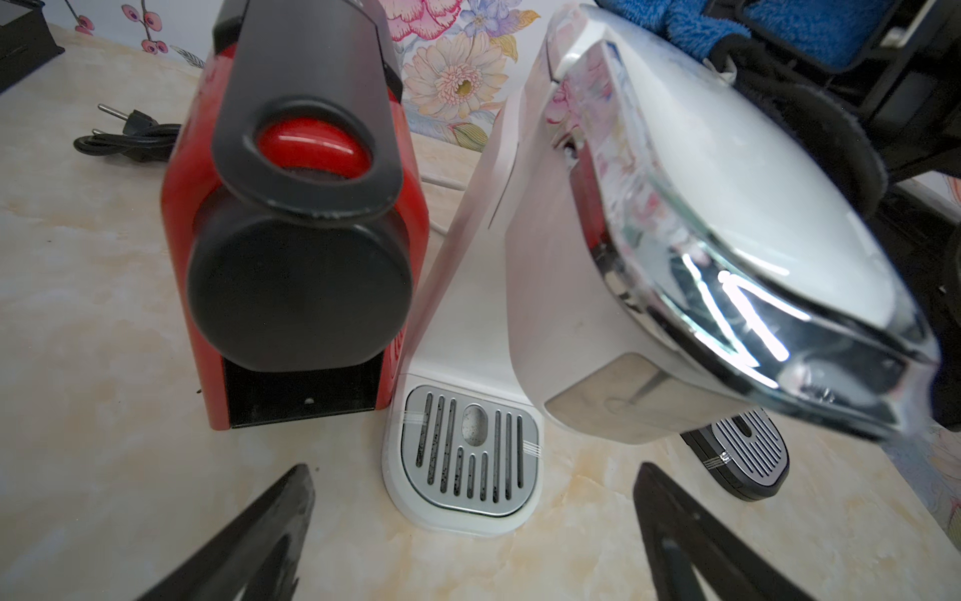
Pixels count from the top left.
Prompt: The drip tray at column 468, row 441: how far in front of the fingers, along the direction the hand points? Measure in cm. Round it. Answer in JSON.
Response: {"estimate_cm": 11}

